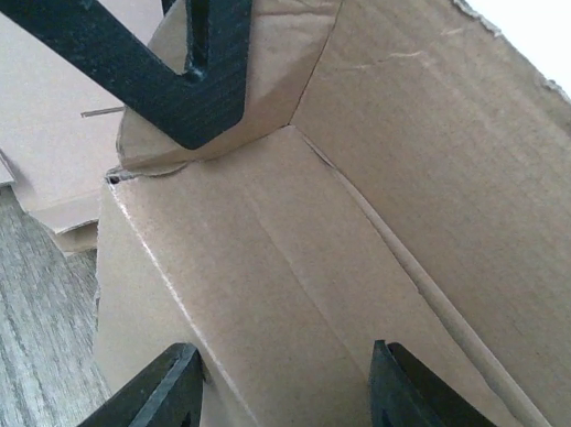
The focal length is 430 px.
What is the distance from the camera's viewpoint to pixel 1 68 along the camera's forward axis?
0.292 m

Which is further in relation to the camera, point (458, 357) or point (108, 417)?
point (458, 357)

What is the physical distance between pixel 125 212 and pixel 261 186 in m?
0.034

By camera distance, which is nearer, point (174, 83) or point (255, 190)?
point (174, 83)

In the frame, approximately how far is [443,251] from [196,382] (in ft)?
0.204

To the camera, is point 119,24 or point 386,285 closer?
point 119,24

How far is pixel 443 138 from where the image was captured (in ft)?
0.286

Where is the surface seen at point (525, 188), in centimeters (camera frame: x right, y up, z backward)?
(4.5, 0.5, -8.1)

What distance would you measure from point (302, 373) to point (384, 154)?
0.171 ft

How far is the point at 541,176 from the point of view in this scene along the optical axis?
7.8cm

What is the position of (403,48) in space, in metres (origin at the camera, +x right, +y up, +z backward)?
(0.025, 0.034, -0.090)

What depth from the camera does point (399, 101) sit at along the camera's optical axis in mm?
93

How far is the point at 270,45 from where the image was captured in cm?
9.2

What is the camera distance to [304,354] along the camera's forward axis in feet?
0.294

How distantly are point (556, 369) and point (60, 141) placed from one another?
0.975 ft

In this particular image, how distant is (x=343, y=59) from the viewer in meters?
0.101

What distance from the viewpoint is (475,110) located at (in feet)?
0.275

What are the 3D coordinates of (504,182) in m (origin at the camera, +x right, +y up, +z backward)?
(0.042, 0.006, -0.083)

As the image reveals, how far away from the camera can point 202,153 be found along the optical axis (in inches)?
4.07

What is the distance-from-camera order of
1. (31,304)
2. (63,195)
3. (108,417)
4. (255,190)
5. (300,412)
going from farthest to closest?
(63,195), (31,304), (255,190), (300,412), (108,417)

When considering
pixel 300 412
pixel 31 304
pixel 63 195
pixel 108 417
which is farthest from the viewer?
pixel 63 195

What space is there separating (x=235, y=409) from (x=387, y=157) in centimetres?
6.4

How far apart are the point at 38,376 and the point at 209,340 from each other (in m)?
0.186
